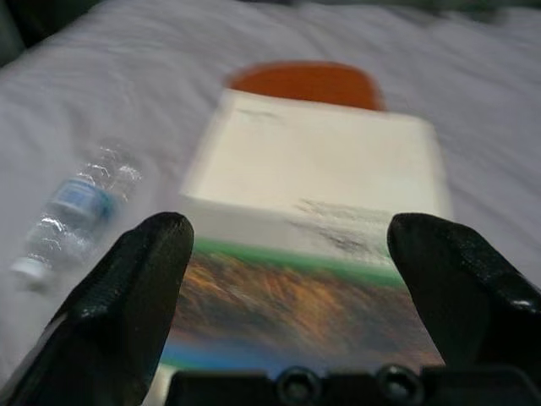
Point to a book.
(314, 211)
